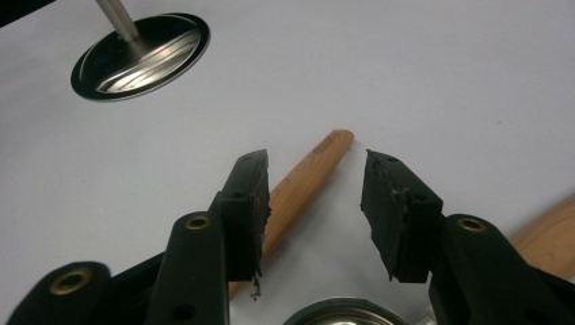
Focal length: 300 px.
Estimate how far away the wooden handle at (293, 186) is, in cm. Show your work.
True span ≈ 1.8 cm
Endpoints: (284, 179), (311, 200)
Apparent span = √((311 - 284)² + (200 - 179)²) = 34 px
Depth = focal length · true span / apparent span = 300 · 1.8 / 34 = 15.9 cm
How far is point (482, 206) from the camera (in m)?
0.154
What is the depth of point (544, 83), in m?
0.193
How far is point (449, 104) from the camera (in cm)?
19.6
